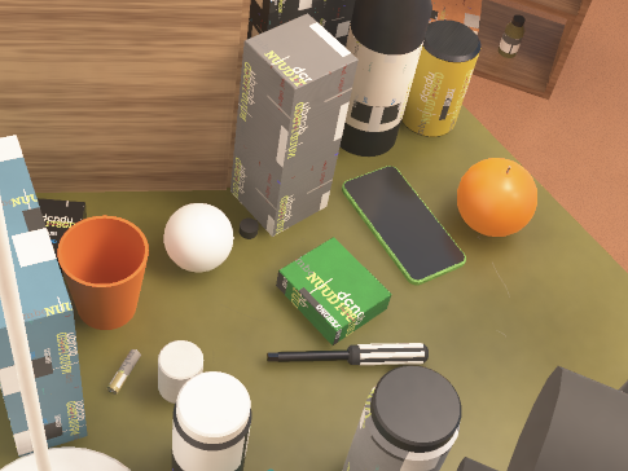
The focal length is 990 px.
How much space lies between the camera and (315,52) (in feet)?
2.889

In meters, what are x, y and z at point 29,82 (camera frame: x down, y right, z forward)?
(-0.137, -0.255, 0.889)

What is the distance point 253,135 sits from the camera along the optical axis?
0.946 metres

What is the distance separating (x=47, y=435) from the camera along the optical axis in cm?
82.6

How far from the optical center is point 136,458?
84.8 centimetres

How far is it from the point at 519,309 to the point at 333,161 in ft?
0.784

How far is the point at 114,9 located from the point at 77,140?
16.6 cm

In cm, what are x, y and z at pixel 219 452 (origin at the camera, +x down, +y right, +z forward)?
(16.6, -7.2, 76.2)

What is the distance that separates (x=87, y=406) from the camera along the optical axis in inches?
34.32

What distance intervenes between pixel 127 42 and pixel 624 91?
182.4 centimetres

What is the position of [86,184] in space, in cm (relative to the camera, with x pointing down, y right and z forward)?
(-5.2, -23.1, 100.8)

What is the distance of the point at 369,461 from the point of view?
0.771 metres

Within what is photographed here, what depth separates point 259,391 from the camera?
2.961ft

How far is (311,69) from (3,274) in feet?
1.418

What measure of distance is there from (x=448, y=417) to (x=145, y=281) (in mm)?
353

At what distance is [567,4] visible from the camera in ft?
7.220

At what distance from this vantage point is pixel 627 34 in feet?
8.423
